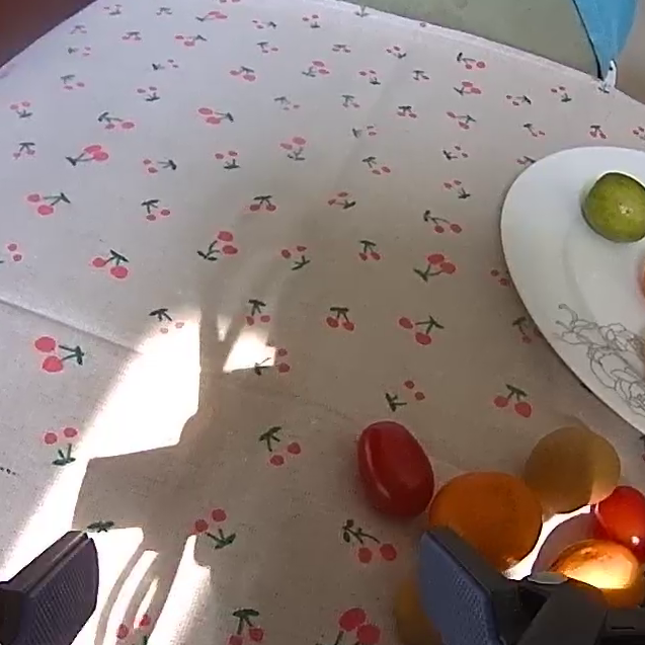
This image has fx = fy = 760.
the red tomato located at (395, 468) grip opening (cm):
2.1
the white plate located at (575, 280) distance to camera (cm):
29.7
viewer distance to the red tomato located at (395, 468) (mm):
218
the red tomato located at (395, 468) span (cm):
3.0
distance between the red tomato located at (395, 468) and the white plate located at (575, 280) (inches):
5.4
